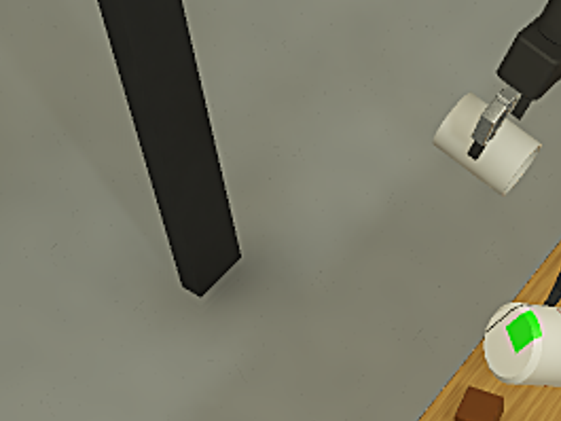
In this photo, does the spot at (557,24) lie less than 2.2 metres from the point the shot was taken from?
yep
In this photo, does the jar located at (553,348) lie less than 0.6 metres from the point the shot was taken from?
nope
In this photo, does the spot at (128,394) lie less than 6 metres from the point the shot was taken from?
yep
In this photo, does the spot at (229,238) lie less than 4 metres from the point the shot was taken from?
yep
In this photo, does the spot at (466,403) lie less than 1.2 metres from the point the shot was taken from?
nope
